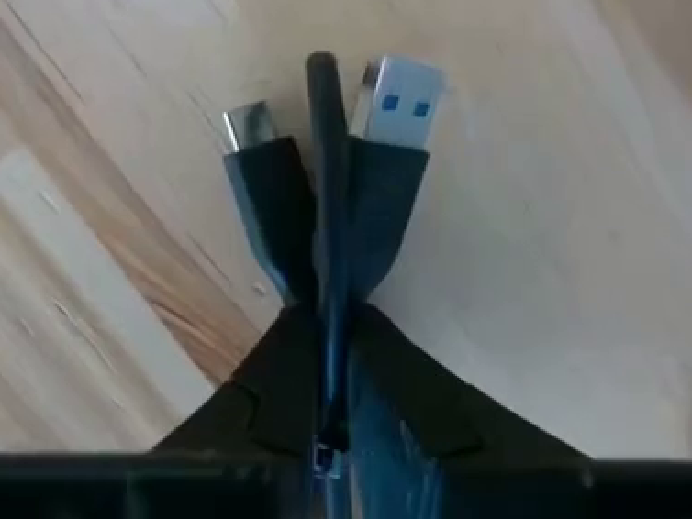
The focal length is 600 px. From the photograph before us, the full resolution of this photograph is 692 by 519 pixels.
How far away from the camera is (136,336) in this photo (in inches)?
3.93

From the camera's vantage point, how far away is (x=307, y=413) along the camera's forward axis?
2.73 inches

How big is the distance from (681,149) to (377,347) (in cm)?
6.5

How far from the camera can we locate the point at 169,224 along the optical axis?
9.8 centimetres

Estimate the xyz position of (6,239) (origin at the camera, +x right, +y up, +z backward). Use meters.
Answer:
(-0.057, 0.003, -0.094)

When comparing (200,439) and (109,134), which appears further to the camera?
(109,134)

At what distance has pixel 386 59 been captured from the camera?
0.292 ft

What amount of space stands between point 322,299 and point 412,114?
0.104 ft

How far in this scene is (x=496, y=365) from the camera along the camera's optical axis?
11.0 cm

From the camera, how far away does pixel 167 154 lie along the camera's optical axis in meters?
0.10

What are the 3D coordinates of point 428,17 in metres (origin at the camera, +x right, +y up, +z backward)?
(0.013, 0.040, -0.098)

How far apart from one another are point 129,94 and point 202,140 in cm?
1.4

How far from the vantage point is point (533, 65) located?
0.10 meters

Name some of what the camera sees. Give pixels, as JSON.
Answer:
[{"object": "short black USB cable", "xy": [320, 182]}]

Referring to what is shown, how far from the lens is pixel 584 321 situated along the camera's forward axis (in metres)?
0.11

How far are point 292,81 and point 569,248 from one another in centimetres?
5.6

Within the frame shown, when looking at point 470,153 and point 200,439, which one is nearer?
point 200,439
